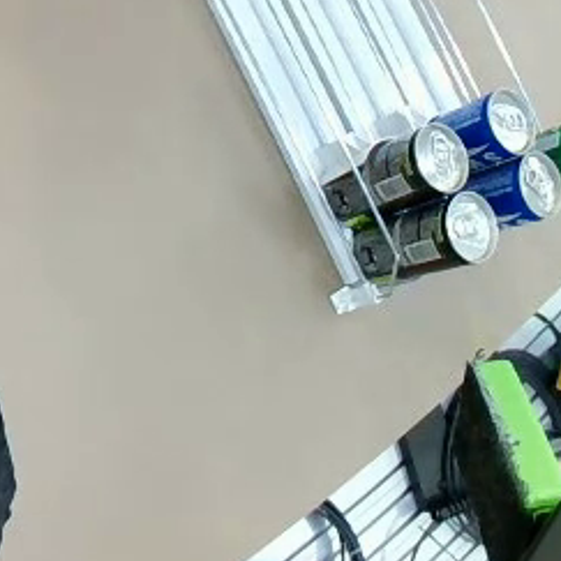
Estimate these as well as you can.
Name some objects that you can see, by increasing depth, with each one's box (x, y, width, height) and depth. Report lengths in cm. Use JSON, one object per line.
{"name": "black soda can", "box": [353, 192, 146, 90], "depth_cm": 56.9}
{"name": "black soda can", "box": [323, 125, 146, 97], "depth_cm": 57.1}
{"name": "blue soda can", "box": [434, 90, 104, 81], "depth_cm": 58.8}

